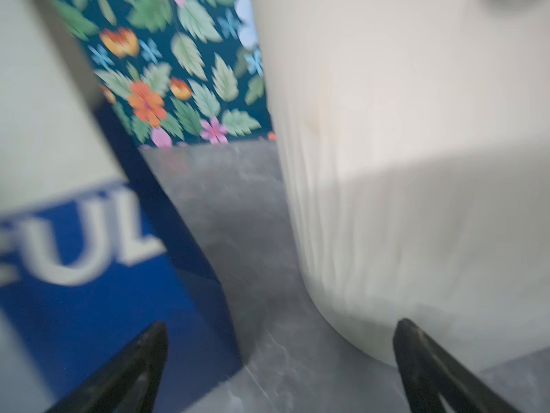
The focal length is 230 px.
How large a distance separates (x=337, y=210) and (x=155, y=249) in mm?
82

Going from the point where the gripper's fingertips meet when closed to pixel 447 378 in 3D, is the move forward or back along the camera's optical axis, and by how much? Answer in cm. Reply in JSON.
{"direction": "back", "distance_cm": 3.4}

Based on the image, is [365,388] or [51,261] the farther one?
[365,388]

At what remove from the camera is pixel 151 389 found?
3.56 inches

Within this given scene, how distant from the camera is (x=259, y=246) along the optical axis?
0.284 meters

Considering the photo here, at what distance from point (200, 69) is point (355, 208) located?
1.318ft

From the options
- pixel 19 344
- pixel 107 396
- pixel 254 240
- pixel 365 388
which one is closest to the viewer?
pixel 107 396

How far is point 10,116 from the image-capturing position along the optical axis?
65mm

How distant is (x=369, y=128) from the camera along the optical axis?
7.2 centimetres

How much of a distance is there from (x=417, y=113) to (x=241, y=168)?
0.358 meters

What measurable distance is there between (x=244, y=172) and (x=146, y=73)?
0.800 feet

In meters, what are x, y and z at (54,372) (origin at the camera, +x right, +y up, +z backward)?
(-0.095, -0.066, -0.101)

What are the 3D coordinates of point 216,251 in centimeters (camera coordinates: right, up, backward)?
(-7.1, -5.2, -28.4)

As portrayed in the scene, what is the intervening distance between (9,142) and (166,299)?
0.078 meters

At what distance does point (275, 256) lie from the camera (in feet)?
0.888

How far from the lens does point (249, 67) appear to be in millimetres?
384

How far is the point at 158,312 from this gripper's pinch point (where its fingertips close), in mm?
59

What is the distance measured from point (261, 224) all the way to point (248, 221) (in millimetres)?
19

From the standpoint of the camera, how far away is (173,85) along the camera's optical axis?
415 mm

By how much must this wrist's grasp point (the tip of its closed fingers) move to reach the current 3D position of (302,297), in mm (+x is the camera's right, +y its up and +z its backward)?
(28, -36, -138)

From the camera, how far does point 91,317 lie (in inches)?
3.83

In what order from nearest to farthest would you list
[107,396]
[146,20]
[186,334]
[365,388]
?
[107,396]
[186,334]
[365,388]
[146,20]

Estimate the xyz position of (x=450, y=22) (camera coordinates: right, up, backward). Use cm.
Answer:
(3.7, 3.6, -4.8)

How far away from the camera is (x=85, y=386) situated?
0.229 ft

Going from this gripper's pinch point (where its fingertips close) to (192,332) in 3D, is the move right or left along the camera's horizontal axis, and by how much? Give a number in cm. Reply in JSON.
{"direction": "left", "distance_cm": 4.8}

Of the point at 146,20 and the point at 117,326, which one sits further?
the point at 146,20

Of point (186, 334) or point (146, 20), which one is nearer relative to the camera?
point (186, 334)
